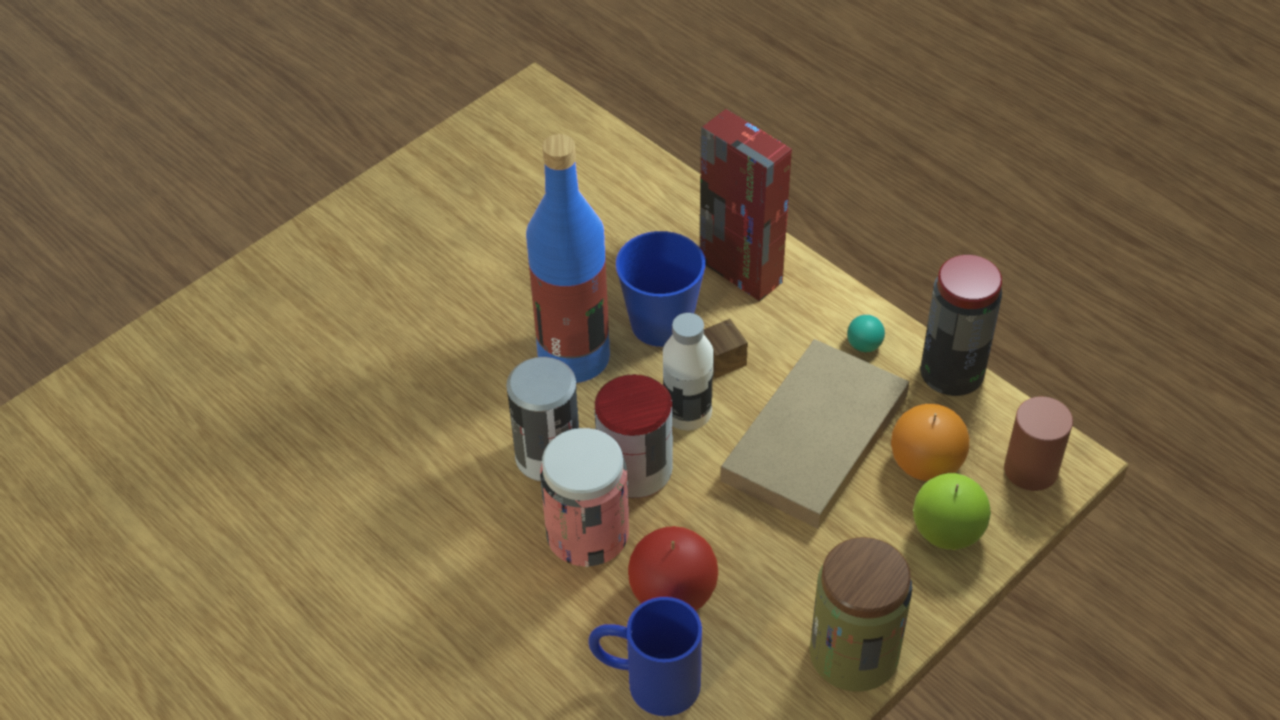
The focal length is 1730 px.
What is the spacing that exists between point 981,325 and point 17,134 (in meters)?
2.252

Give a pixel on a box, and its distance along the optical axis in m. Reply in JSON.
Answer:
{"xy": [814, 433], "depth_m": 1.722}

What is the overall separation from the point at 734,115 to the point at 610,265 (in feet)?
0.790

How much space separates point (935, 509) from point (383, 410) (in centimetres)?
57.1

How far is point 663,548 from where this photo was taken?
5.174 ft

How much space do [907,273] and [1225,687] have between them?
0.902 m

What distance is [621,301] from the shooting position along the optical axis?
1.873 meters

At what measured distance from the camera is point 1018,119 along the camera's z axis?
3284mm

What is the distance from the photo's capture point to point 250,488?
5.652 ft

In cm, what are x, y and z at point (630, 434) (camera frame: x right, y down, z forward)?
(-0.9, 7.0, 162.4)

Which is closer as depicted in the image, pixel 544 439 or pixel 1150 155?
pixel 544 439

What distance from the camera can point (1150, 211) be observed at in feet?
10.245

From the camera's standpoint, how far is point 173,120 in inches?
130.84

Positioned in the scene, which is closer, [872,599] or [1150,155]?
[872,599]

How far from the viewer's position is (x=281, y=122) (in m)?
3.314

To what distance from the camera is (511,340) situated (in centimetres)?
184.0

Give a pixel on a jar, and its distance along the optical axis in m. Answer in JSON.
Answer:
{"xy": [585, 497], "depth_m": 1.569}

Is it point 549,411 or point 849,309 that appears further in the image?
point 849,309

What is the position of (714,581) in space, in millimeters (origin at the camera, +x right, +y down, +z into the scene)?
(68, 203, 1590)
